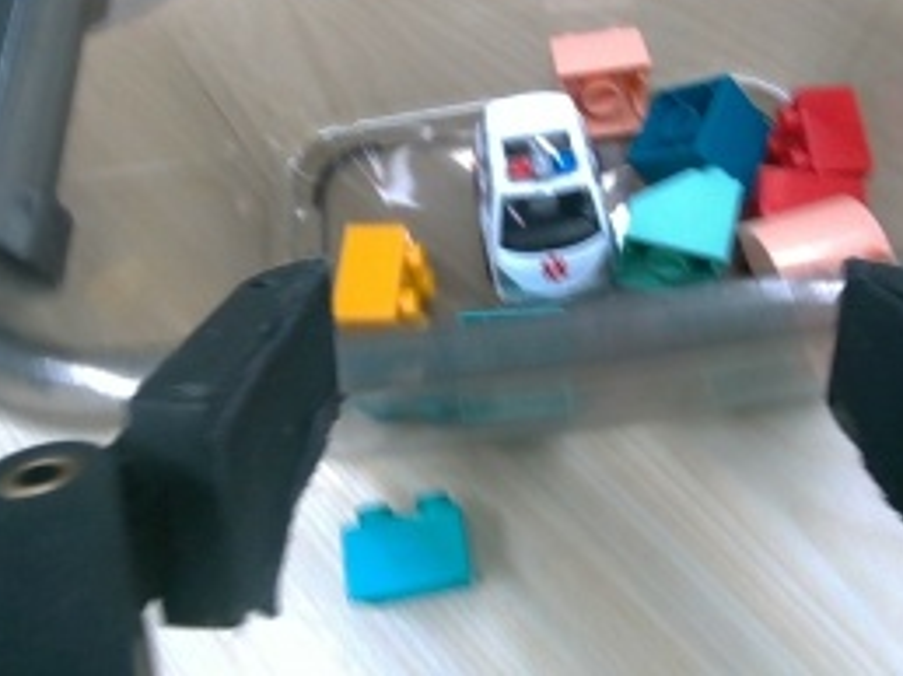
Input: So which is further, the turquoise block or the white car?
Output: The white car.
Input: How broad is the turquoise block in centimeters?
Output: 2.0 cm.
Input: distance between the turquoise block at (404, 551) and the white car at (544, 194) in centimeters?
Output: 10.7 cm.
